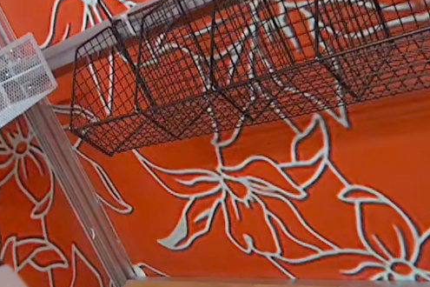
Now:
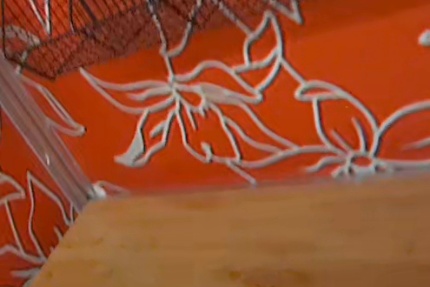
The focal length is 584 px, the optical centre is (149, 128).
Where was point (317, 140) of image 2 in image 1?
[358, 243]
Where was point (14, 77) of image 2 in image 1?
[71, 152]
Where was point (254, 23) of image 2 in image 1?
[303, 123]
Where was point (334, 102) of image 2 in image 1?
[376, 207]
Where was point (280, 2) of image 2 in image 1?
[328, 106]
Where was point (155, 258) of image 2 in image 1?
out of view
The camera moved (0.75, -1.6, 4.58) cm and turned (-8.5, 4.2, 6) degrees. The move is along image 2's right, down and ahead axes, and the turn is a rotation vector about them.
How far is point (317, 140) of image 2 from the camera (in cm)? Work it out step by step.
Same point in image 1: (358, 243)
Lens distortion: small, but non-square pixels can throw off triangulation
Depth: about 71.4 cm
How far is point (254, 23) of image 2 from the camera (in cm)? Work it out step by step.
Same point in image 1: (303, 123)
Lens distortion: small, but non-square pixels can throw off triangulation
Depth: about 66.1 cm
